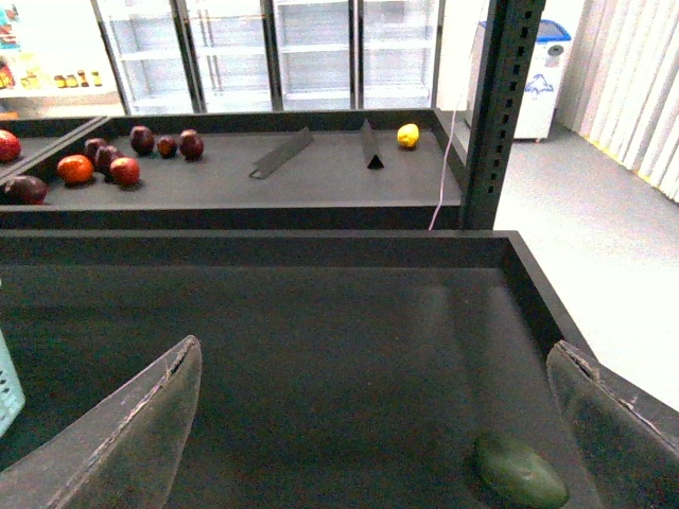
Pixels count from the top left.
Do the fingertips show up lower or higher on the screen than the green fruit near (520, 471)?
In the picture, the fingertips appear higher than the green fruit near (520, 471).
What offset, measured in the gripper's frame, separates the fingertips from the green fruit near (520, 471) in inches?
6.9 inches to the right, 13.1 inches down and 7.3 inches forward from the fingertips.
